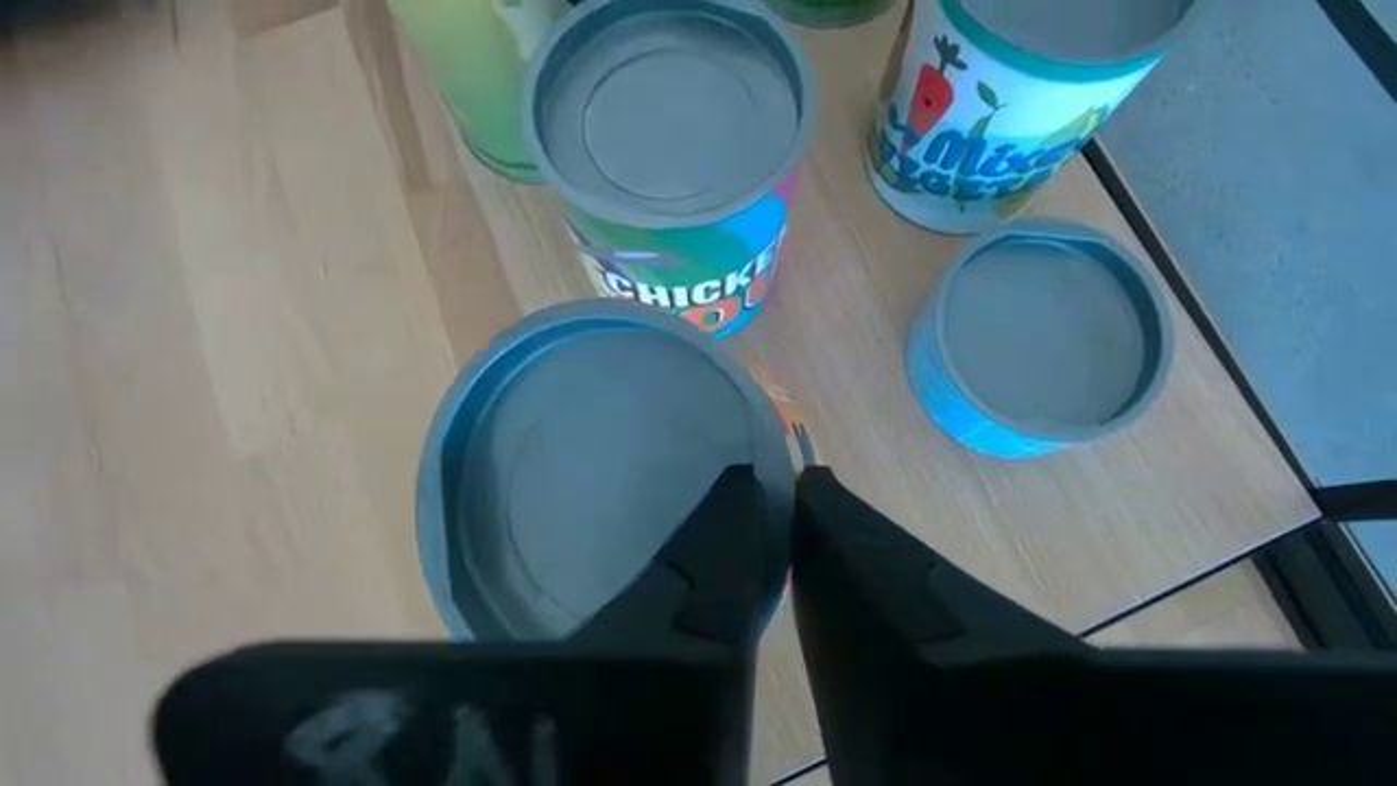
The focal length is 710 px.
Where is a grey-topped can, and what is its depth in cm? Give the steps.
Position in the image: (1040, 341)
Edges: (988, 234), (1084, 442)
Apparent span = √((1084 - 988)² + (442 - 234)²) = 229 px
Physical span ≈ 6.2 cm
Distance = focal length × physical span / apparent span = 710 × 6.2 / 229 = 19.2 cm
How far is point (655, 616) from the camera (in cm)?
6.3
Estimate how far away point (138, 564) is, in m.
0.258
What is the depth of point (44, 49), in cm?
31.6
